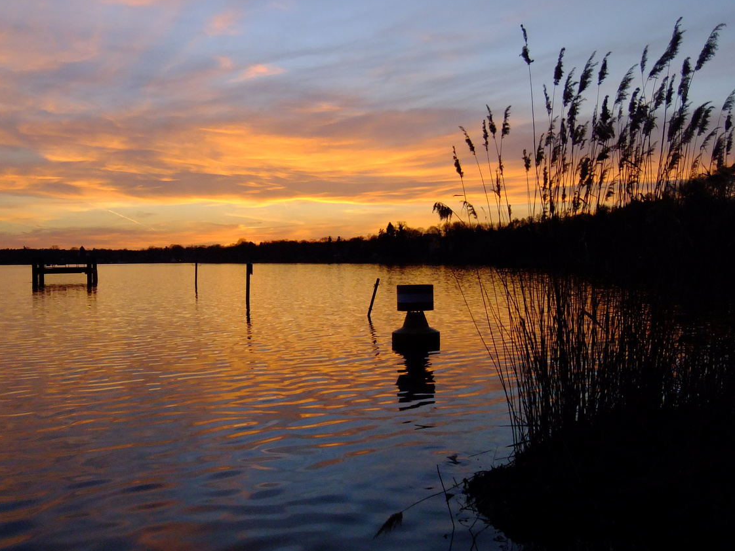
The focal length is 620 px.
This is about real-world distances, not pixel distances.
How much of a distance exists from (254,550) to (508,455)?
3.05 m

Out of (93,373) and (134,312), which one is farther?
(134,312)

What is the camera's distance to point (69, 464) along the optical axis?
6536mm

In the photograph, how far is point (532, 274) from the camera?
6.22m

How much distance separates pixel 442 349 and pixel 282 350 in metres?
3.99

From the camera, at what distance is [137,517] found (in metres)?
5.07

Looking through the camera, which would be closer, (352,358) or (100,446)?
(100,446)

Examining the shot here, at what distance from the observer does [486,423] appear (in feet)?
26.9

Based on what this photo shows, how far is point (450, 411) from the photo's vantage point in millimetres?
8994

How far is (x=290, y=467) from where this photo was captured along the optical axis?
251 inches

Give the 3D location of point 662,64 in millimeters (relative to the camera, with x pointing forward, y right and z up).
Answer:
(5908, 2785, 1993)

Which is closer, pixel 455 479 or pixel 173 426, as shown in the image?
pixel 455 479

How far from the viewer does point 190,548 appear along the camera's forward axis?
177 inches

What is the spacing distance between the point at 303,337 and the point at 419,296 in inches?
207

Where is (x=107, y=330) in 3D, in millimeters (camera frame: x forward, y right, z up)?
(20098, -8425, -1792)

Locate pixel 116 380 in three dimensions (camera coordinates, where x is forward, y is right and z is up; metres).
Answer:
(11.52, -4.66, -1.95)

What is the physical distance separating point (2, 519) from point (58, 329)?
16.9 meters

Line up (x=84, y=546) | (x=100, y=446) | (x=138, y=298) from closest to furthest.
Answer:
(x=84, y=546) → (x=100, y=446) → (x=138, y=298)

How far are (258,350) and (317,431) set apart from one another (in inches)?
319

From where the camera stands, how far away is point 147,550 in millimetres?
4472

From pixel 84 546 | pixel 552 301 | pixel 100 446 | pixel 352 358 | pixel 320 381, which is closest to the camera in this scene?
pixel 84 546

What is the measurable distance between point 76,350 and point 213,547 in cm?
1253

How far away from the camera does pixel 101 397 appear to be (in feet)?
32.9
